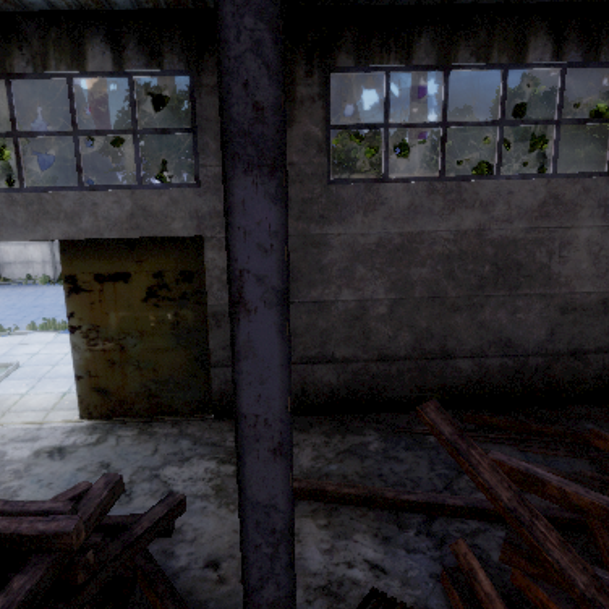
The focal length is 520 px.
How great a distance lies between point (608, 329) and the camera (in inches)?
441

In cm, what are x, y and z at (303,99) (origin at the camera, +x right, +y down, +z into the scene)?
(-4, -379, 950)

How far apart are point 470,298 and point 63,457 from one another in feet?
27.8

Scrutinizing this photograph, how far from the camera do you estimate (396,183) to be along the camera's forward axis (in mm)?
10035

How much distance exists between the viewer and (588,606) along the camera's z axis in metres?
4.53

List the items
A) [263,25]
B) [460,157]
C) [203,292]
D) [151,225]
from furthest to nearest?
1. [460,157]
2. [203,292]
3. [151,225]
4. [263,25]

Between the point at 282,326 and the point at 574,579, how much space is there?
164 inches

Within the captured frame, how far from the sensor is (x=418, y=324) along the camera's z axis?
10794 millimetres

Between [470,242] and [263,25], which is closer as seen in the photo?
[263,25]

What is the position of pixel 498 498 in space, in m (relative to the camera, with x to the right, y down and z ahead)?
(1.91, 1.92, 5.31)

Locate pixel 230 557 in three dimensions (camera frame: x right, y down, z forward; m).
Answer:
(-1.01, 3.42, 7.02)

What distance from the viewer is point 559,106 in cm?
1002

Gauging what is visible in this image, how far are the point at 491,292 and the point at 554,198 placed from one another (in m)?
2.16

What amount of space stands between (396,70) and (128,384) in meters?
8.16

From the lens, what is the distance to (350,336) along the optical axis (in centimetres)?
1072

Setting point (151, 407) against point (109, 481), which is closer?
point (109, 481)

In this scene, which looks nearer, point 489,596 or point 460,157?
point 489,596

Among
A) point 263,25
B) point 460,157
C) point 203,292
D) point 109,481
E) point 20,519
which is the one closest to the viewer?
point 263,25

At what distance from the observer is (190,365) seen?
1079 centimetres

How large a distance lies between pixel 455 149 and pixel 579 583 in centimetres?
2777

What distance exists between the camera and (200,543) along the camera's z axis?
7291mm

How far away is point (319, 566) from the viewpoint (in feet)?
22.7

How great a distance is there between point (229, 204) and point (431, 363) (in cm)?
961
